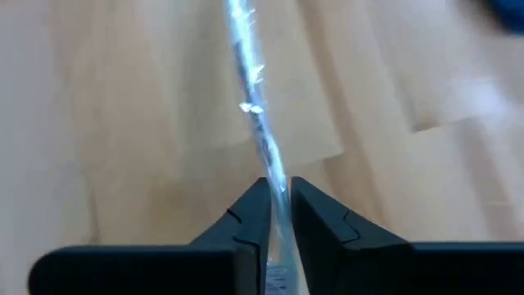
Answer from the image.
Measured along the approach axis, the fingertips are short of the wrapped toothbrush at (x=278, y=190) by 1.0 centimeters.
